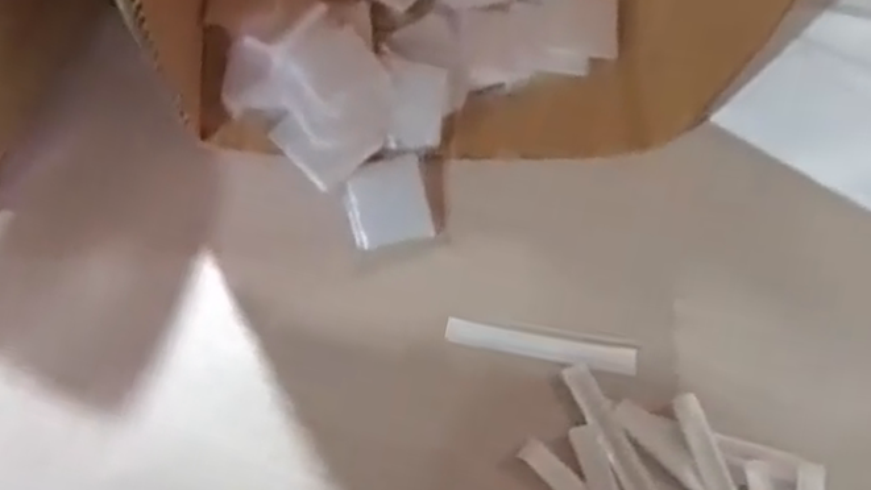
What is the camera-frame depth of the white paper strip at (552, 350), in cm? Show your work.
Opposite edges: (446, 326), (637, 361)
Actual span across the view ≈ 9.4 cm
Span in the image = √((637 - 446)² + (361 - 326)²) = 194 px
Focal length ≈ 940 px
Distance from the camera = focal length × actual span / span in the image = 940 × 9.4 / 194 = 45.5 cm
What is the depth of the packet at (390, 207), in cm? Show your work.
Opposite edges: (378, 160), (397, 244)
Actual span across the view ≈ 4.3 cm
Span in the image = √((397 - 378)² + (244 - 160)²) = 86 px
Distance from the camera = focal length × actual span / span in the image = 940 × 4.3 / 86 = 47.0 cm
